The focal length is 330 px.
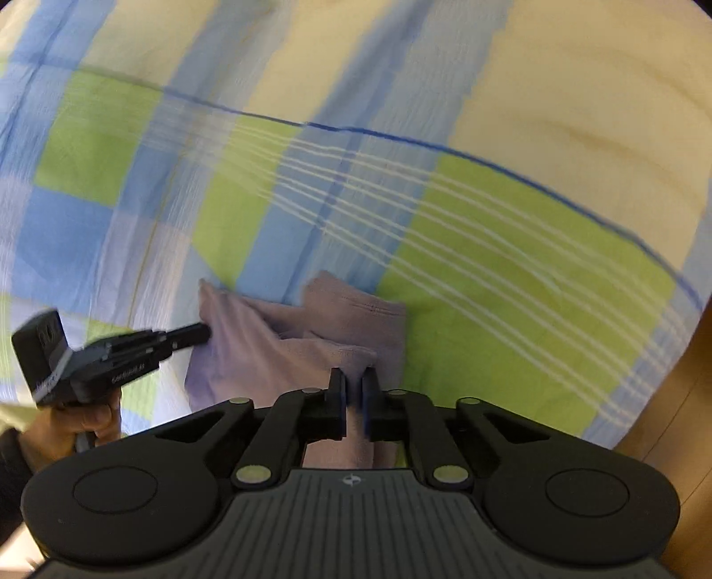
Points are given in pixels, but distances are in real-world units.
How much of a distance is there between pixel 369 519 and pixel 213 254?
1.159 feet

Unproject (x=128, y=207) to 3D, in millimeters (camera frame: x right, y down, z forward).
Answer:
(-318, -136, 371)

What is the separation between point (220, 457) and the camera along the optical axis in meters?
0.07

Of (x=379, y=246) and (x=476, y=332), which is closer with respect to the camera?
(x=476, y=332)

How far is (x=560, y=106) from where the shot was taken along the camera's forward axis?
0.13 meters

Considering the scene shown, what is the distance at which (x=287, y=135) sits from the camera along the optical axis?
0.902 feet

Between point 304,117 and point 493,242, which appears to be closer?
point 493,242

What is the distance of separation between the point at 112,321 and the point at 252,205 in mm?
324

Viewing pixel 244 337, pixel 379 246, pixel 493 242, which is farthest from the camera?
pixel 244 337

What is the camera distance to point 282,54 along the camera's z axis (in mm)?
304

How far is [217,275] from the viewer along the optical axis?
336 mm

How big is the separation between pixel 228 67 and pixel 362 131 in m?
0.29

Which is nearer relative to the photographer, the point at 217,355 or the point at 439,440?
the point at 439,440

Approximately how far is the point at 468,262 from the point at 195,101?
416 millimetres

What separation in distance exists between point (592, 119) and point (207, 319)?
34.3 cm

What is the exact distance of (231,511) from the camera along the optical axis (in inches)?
1.81

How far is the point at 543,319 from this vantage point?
0.449 feet

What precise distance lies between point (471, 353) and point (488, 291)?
3.2 cm

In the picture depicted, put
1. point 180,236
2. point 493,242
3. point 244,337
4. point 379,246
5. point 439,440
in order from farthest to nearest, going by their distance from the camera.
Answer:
1. point 180,236
2. point 244,337
3. point 379,246
4. point 493,242
5. point 439,440

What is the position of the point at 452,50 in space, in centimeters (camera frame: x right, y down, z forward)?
(6.3, -16.6, 16.4)

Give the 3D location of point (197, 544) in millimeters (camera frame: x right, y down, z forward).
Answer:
(-25, 37, 37)

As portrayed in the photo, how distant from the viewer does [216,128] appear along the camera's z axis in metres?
0.37

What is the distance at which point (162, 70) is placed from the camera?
12.00 inches
